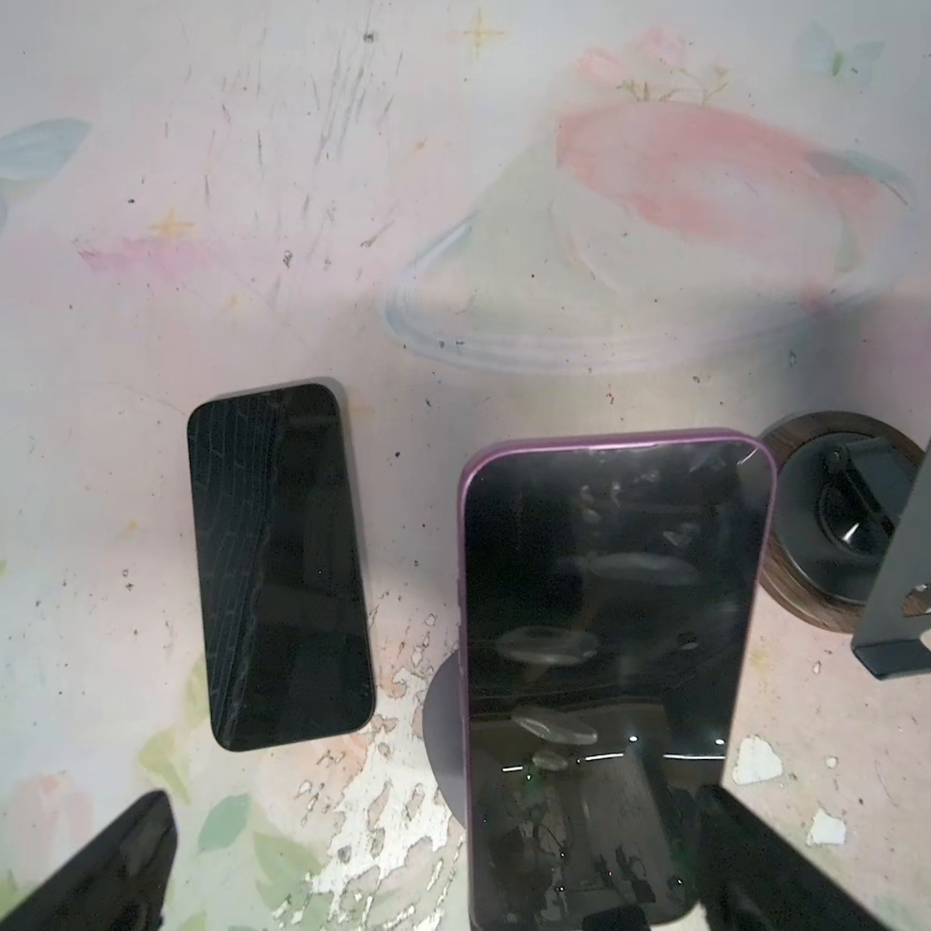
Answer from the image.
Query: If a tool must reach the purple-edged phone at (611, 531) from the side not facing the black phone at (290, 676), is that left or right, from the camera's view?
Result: right
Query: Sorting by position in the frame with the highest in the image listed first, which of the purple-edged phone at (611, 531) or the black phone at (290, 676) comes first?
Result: the purple-edged phone
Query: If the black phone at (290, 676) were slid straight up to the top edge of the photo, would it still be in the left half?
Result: yes
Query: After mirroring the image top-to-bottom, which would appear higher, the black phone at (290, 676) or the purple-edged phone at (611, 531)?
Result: the black phone
